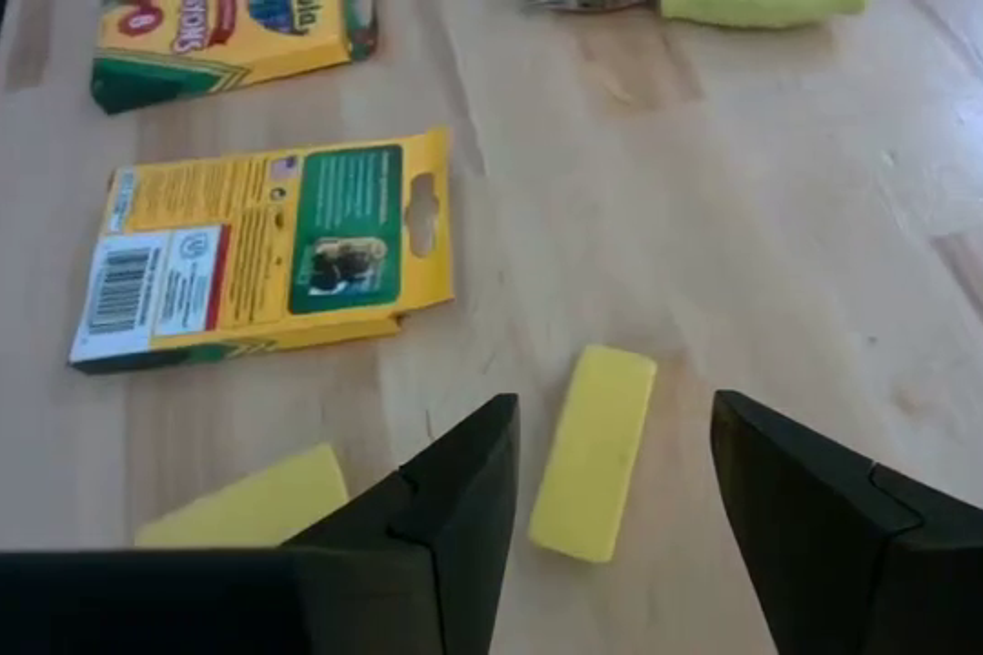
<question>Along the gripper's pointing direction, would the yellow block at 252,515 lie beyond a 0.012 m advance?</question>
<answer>Yes.</answer>
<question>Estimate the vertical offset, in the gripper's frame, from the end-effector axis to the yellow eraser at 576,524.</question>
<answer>Down 0.047 m.</answer>
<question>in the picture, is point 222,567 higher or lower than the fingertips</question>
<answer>Lower.</answer>
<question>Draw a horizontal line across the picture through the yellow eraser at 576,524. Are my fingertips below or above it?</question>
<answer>Above.</answer>
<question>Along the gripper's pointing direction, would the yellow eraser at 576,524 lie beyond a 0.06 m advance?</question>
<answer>No.</answer>
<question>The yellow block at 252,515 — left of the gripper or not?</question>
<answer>Yes.</answer>
